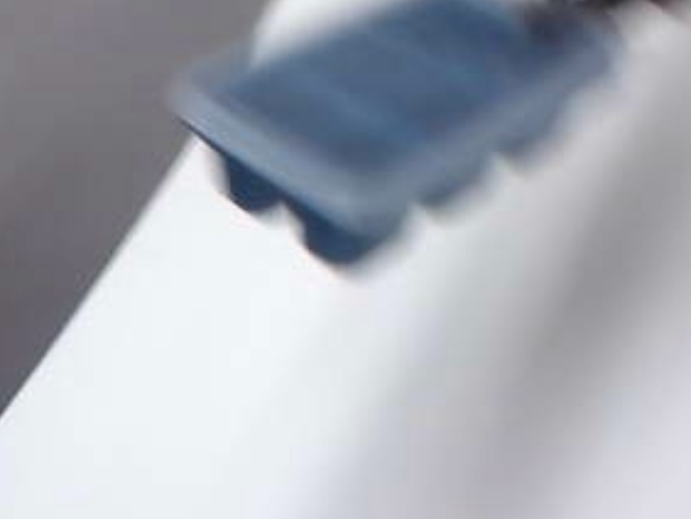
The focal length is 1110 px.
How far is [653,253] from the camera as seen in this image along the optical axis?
0.47 meters

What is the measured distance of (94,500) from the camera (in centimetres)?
44.0

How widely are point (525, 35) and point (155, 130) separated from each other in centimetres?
78.7

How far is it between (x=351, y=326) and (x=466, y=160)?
19.9 centimetres

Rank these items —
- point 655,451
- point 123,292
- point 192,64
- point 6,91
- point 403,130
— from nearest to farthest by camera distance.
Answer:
point 403,130
point 655,451
point 123,292
point 6,91
point 192,64

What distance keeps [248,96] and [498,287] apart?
20.9 cm

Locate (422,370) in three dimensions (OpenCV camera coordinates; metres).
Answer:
(0.030, 0.043, 0.452)

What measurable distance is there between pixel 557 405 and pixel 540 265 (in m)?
0.07

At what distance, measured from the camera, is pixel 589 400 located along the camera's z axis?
0.43m

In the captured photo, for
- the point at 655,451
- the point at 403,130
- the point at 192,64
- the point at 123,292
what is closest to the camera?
the point at 403,130

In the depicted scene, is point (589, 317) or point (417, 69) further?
point (589, 317)

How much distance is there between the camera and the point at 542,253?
1.573ft

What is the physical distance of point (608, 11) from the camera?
33.0 cm

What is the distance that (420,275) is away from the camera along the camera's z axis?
48.3cm

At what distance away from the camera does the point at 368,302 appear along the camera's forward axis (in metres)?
0.48

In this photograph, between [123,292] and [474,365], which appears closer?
[474,365]

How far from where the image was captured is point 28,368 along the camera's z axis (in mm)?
994

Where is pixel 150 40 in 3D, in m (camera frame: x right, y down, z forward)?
(-0.183, -0.206, 1.023)

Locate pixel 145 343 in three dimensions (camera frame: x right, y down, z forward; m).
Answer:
(-0.087, 0.037, 0.485)

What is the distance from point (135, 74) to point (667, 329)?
0.69 meters

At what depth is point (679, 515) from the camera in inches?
15.60

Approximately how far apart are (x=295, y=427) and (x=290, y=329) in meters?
0.05

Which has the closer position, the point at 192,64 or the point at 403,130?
the point at 403,130
